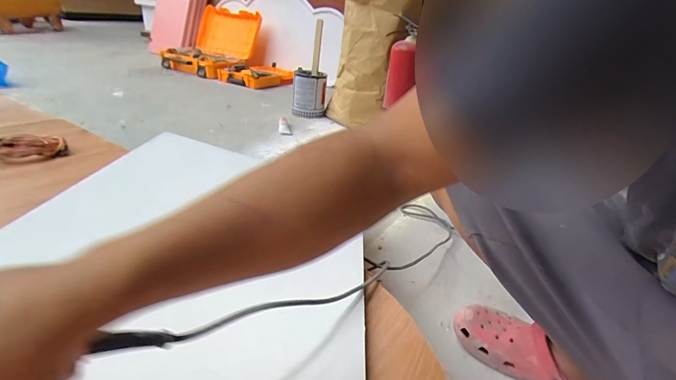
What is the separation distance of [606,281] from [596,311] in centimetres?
3.4

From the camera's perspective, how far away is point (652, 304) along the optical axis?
0.274 metres

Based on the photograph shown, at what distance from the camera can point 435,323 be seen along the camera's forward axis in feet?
2.052

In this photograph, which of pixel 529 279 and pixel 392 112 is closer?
pixel 392 112

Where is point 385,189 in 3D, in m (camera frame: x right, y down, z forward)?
(0.035, -0.001, 0.261)

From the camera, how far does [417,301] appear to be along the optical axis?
2.182ft

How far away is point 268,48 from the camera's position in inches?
104.04

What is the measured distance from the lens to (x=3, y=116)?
43.27 inches

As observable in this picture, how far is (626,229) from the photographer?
294 mm

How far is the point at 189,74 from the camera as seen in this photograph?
2.454 metres

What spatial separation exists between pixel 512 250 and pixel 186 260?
36.8 centimetres

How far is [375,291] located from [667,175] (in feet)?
1.285

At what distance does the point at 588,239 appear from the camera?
13.75 inches

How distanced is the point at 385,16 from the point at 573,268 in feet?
4.078

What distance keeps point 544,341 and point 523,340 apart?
0.029m

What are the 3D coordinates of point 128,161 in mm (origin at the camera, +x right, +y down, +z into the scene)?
(-380, -51, 638)

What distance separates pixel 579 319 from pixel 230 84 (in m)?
2.282

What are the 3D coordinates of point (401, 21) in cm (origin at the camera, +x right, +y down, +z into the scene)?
(24.5, -64.5, 134.9)

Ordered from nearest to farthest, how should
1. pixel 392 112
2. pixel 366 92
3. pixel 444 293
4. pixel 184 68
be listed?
pixel 392 112, pixel 444 293, pixel 366 92, pixel 184 68

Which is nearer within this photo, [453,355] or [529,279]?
[529,279]

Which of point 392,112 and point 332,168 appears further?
point 392,112

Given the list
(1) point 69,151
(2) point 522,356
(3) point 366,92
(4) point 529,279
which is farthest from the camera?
(3) point 366,92

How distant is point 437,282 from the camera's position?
2.418 ft
